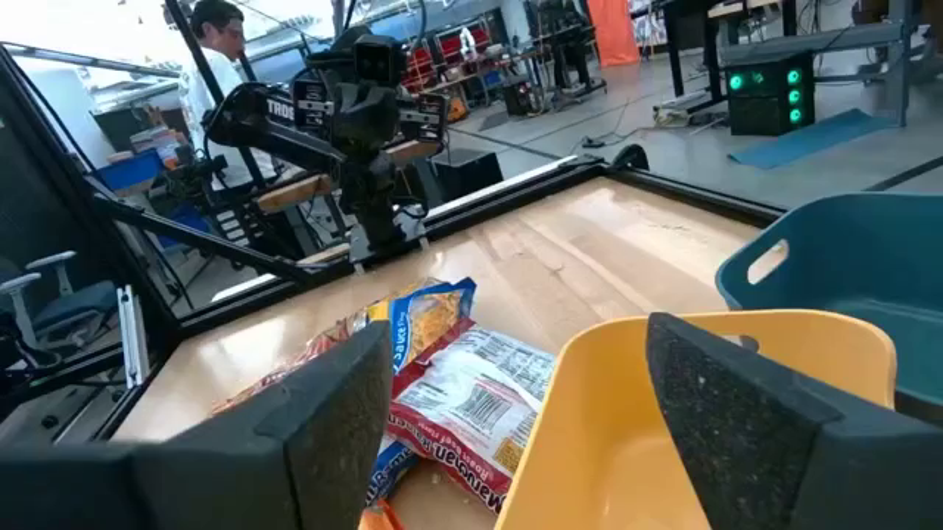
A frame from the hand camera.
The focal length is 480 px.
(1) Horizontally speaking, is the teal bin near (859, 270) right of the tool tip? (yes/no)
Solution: Yes.
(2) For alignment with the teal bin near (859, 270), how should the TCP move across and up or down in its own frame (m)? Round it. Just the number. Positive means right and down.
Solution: 0.26, 0.06
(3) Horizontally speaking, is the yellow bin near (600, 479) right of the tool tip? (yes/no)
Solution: Yes.
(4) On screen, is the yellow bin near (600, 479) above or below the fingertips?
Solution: Below.
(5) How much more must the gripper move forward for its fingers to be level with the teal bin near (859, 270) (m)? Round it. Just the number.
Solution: 0.21
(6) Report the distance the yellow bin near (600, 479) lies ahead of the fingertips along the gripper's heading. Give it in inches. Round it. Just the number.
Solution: 4
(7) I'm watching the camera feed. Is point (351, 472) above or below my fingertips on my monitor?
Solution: Below.
